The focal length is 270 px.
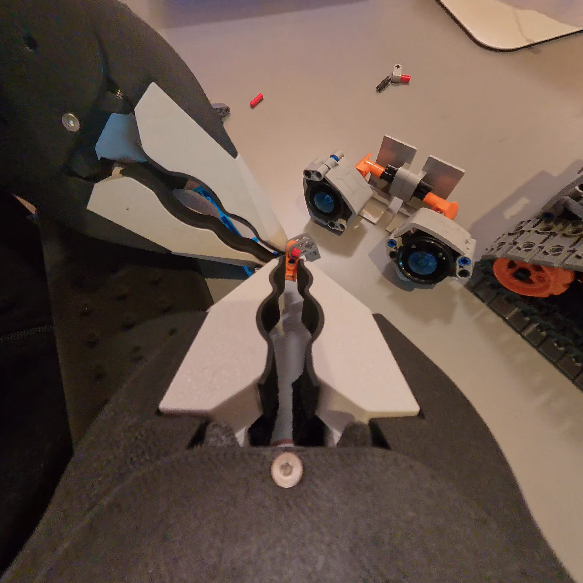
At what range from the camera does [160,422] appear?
6.1 cm

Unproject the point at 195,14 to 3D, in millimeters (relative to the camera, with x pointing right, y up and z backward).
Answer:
(-115, 326, -306)

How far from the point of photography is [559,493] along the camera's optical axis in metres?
0.145

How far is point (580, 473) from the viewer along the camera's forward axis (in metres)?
0.148

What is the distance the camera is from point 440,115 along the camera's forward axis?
0.777 feet

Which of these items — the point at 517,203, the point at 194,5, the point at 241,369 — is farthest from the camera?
the point at 194,5

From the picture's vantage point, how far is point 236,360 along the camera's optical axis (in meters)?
0.076

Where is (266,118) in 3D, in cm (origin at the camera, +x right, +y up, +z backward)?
(-2.4, 16.3, -24.7)

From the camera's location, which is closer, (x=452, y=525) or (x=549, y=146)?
(x=452, y=525)

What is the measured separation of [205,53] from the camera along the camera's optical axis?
11.11 inches

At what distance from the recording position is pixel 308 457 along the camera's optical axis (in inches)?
2.05

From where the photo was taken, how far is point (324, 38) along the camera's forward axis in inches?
11.05

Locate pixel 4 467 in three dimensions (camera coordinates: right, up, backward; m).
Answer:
(-0.190, -0.116, -0.176)

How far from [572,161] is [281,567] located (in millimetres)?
321

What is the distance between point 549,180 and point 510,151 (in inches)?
1.47

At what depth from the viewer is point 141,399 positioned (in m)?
0.066

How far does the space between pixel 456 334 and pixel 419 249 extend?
6.5cm

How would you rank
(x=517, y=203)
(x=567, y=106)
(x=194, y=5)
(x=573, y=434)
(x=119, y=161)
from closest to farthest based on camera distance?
(x=119, y=161)
(x=573, y=434)
(x=517, y=203)
(x=567, y=106)
(x=194, y=5)

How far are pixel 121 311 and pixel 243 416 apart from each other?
0.463 ft

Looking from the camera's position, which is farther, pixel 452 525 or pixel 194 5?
pixel 194 5

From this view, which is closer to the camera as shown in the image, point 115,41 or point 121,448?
point 121,448

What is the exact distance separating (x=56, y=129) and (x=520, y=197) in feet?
0.945

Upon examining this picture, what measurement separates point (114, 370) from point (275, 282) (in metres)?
0.119
